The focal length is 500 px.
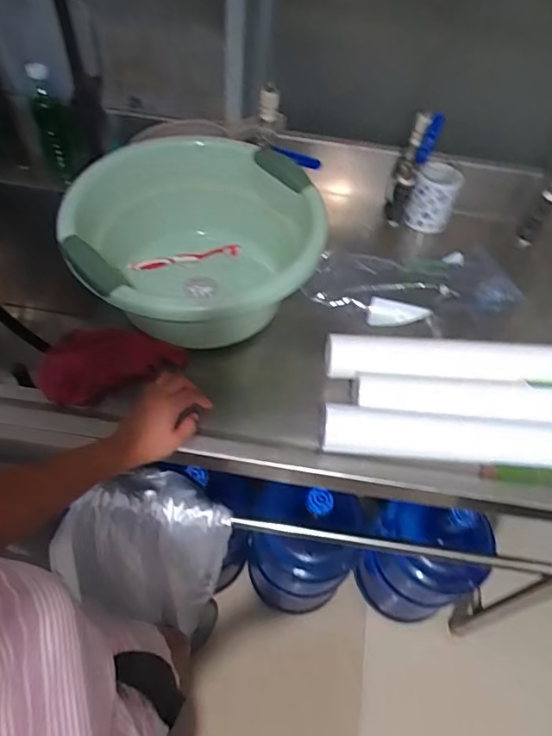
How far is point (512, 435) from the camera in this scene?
2.105ft

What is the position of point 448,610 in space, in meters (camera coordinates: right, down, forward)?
(0.485, 0.682, 1.410)

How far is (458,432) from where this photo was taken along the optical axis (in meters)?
0.64

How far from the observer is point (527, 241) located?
0.95 metres

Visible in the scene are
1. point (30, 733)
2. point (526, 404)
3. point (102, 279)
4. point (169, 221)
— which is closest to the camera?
point (30, 733)

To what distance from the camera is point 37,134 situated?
100.5 centimetres

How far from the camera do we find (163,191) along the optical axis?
82.4 centimetres

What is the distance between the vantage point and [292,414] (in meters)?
0.70

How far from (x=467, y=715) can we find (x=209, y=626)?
700mm

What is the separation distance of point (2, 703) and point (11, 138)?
1056 millimetres

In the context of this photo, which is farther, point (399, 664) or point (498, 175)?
point (399, 664)

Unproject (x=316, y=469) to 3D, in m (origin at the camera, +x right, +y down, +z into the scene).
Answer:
(0.051, 0.130, 0.644)

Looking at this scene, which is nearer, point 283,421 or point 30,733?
point 30,733

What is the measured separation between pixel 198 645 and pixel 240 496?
1.458 feet

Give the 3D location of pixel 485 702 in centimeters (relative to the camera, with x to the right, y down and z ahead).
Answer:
(53.7, 86.1, 129.1)

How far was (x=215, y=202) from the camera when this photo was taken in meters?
0.85

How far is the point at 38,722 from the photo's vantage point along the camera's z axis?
10.55 inches

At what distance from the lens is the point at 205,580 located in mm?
1026

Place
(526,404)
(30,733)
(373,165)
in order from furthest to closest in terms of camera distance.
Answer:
1. (373,165)
2. (526,404)
3. (30,733)

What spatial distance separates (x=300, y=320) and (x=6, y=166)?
0.71 m

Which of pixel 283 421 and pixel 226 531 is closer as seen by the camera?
pixel 283 421

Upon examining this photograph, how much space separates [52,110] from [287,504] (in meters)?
0.96

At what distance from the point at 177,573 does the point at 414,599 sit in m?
0.56
